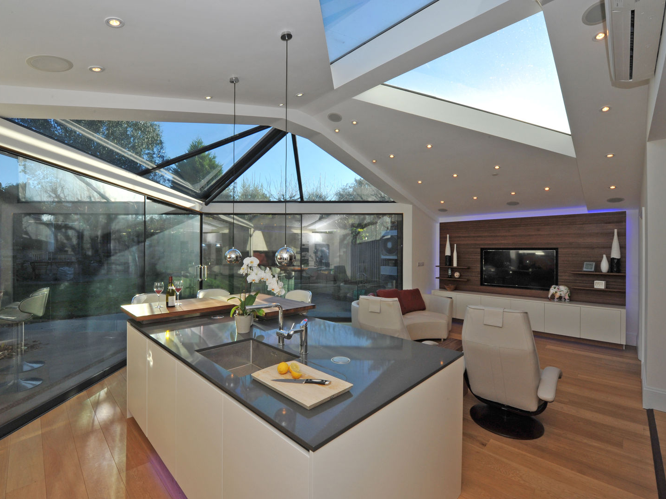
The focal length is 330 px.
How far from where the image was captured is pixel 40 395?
282cm

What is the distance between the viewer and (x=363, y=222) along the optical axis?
6824mm

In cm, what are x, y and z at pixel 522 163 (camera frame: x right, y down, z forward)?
(256, -117, 454)

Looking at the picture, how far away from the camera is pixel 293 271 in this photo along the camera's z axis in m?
6.72

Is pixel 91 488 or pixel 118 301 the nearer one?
pixel 91 488

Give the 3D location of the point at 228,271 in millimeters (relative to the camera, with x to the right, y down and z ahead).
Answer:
(-2111, 442, 6486)

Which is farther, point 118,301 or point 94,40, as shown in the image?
point 118,301

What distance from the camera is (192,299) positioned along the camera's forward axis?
10.7 feet

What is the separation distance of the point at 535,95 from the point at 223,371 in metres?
3.87

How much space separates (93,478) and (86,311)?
1.91 m

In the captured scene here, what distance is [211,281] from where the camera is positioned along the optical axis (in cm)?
628

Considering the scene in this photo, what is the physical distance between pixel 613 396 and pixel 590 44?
10.9 feet

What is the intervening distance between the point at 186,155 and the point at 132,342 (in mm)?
2709

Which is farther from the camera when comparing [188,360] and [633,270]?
[633,270]

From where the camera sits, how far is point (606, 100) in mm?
2870

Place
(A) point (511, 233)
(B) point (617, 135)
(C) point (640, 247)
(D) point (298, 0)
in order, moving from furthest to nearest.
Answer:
(A) point (511, 233) → (C) point (640, 247) → (B) point (617, 135) → (D) point (298, 0)

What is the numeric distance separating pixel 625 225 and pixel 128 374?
7188mm

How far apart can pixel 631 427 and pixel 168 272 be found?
5612mm

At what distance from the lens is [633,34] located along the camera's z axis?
71.6 inches

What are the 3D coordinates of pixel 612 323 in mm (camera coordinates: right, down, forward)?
(4283, 1135, 5202)

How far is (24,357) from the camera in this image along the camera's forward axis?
2.70 meters

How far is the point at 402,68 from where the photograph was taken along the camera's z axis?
2701 millimetres

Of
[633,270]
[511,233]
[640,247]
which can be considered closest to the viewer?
[640,247]
